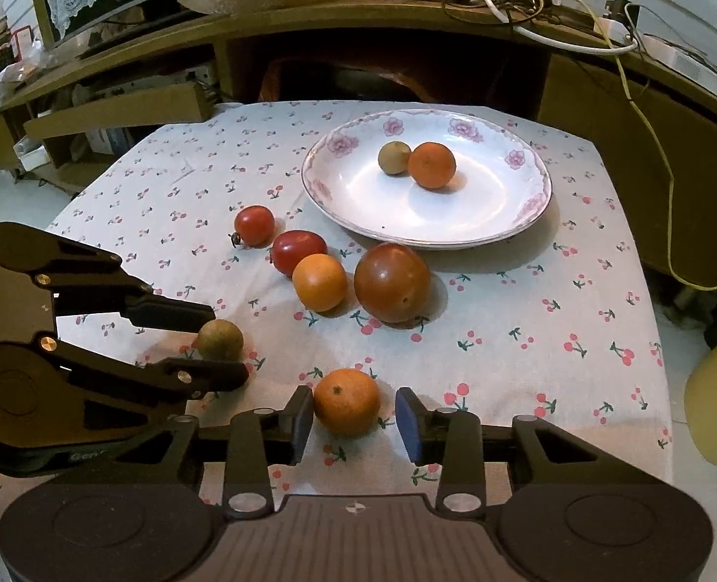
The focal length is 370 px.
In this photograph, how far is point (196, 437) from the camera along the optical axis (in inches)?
3.10

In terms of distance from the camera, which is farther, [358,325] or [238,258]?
[238,258]

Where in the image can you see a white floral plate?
(493, 216)

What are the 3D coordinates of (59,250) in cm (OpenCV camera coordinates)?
(-14.6, -2.2, 13.4)

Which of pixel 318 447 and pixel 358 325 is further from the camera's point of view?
pixel 358 325

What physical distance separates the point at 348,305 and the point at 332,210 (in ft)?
0.211

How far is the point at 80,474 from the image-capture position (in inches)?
1.96

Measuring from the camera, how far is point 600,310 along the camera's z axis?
192 millimetres

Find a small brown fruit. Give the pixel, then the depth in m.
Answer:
[394, 157], 0.266 m

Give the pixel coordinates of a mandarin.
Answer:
(431, 164)

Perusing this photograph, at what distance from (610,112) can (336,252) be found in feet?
1.120

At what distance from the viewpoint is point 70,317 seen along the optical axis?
0.221m

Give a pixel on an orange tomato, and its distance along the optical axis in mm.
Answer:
(320, 282), 196 mm

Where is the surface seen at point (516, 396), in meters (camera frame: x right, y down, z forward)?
(0.079, 0.052, 0.166)

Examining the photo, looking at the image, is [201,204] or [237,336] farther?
[201,204]

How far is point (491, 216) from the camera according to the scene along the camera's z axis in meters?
0.241

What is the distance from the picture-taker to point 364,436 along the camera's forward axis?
162mm

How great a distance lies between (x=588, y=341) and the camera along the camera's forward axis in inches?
7.06

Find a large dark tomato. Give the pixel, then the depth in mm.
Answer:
(392,282), 179 mm

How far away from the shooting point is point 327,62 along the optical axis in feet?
1.359

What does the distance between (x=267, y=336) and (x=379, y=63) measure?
375 millimetres

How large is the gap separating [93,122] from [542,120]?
70.3cm
